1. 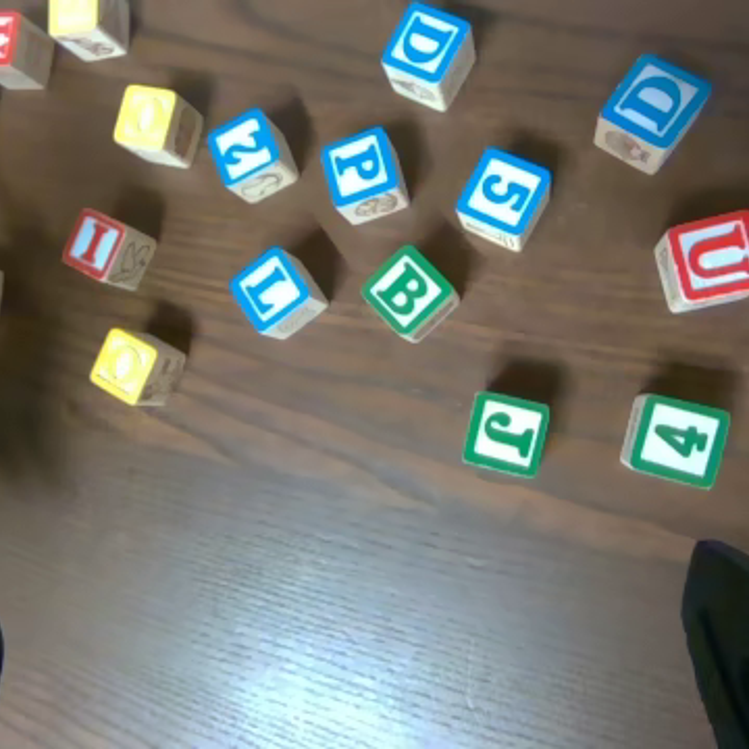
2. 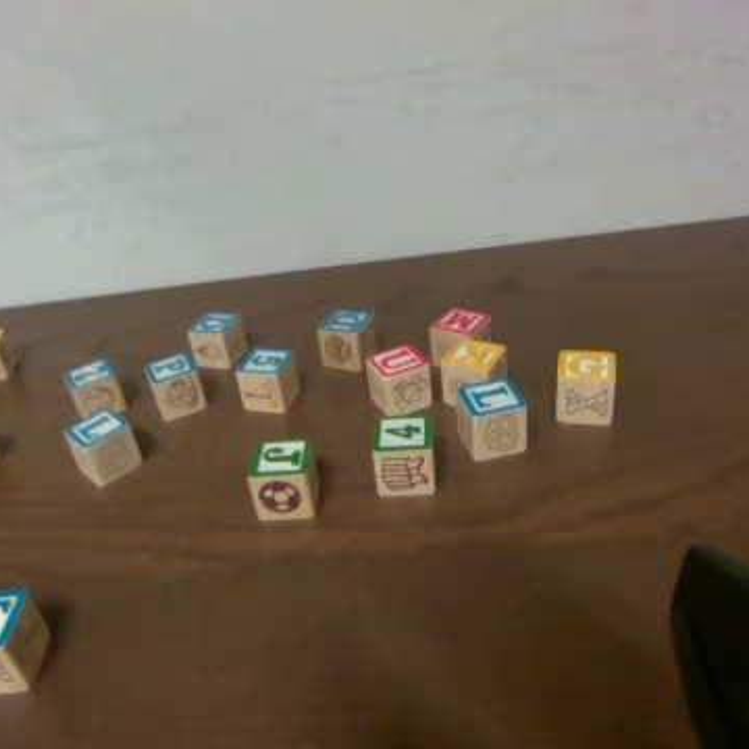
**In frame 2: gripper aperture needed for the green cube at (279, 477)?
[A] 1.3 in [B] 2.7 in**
[A] 1.3 in

